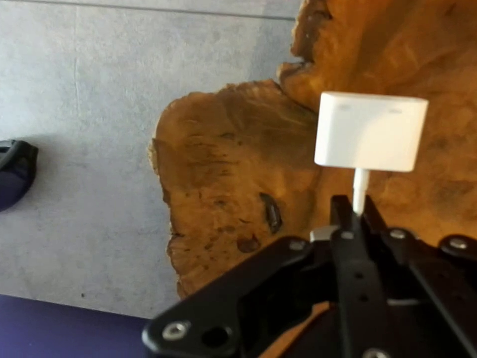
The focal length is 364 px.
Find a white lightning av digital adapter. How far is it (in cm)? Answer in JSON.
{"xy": [369, 131], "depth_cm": 13.1}
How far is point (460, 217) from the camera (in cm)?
22.0
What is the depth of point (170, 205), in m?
0.200
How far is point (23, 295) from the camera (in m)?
0.309
